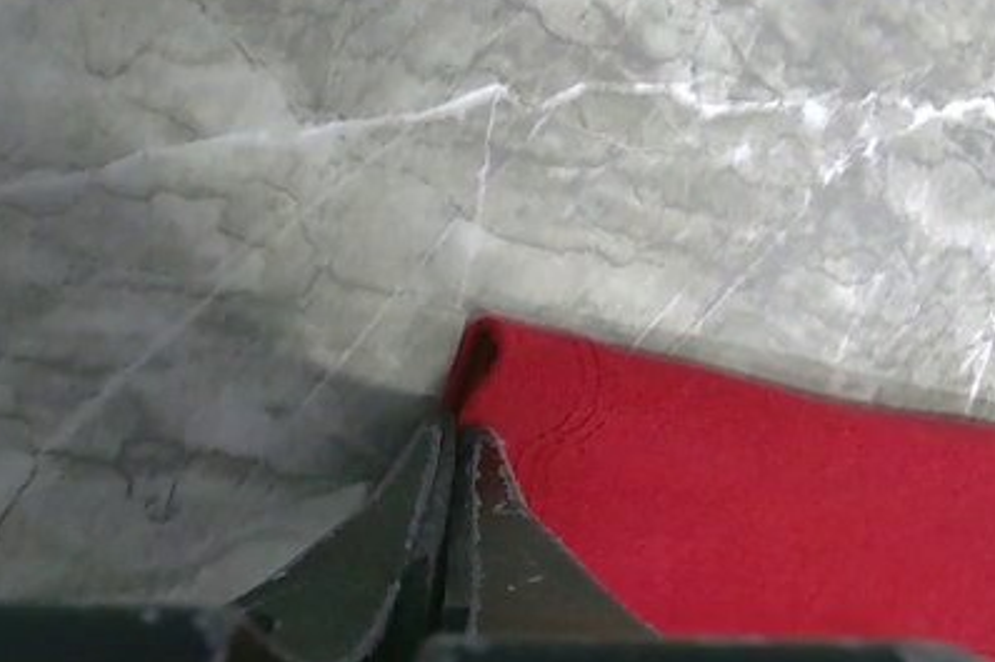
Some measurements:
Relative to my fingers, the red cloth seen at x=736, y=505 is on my right.
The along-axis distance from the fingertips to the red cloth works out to 22 millimeters.
